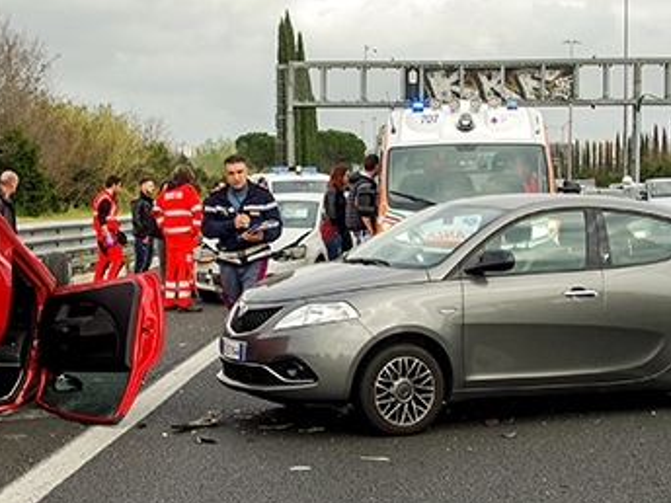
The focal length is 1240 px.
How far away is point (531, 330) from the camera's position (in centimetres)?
762

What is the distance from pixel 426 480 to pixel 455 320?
4.60 feet

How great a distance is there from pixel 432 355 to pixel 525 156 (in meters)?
7.36

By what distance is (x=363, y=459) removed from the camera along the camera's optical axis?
6774mm

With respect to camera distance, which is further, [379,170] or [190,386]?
[379,170]

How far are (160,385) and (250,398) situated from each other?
0.93m

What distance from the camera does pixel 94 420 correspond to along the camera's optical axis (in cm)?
774

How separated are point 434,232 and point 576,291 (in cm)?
101

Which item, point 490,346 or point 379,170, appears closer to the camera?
point 490,346

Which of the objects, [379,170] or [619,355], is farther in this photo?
[379,170]

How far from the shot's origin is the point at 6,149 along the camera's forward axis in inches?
1369

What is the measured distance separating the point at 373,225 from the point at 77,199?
31156 millimetres

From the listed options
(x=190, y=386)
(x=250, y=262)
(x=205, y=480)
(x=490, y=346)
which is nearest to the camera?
(x=205, y=480)

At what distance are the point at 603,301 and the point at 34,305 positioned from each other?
3757 mm

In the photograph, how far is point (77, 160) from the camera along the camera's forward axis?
1699 inches

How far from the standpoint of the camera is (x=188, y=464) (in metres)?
6.60

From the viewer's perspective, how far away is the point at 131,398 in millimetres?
7819

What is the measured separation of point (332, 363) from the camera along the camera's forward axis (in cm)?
716

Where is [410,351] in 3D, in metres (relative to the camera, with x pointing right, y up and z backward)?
(0.44, -0.59, -7.32)

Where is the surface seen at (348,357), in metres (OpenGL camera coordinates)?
(0.07, -0.61, -7.17)

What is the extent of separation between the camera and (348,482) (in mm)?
6228

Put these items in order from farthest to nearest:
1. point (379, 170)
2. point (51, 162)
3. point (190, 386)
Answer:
point (51, 162) → point (379, 170) → point (190, 386)

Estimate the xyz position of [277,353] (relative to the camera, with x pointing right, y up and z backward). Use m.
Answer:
(-0.34, -0.60, -7.26)
